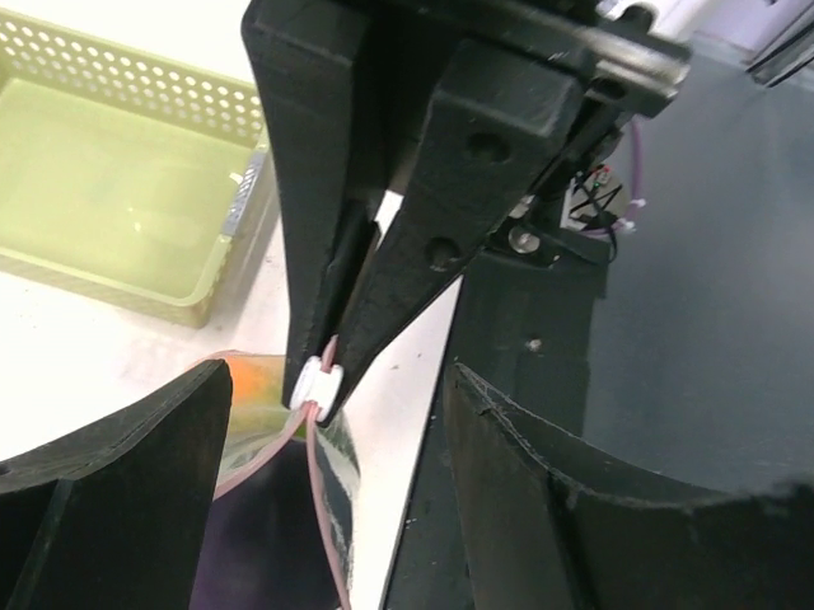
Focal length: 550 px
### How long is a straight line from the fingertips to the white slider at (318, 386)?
around 0.6 cm

